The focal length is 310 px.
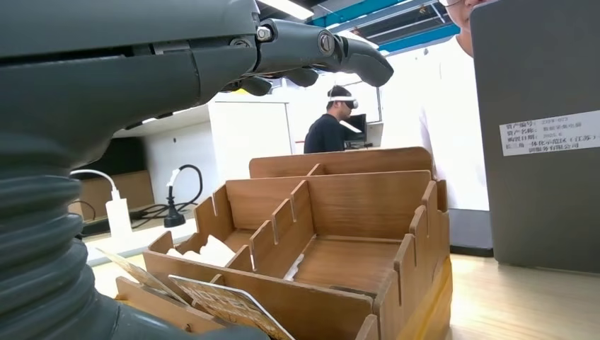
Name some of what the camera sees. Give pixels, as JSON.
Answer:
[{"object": "printed card", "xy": [229, 308]}]

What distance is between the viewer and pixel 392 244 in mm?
210

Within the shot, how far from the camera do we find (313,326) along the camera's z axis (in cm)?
13.9
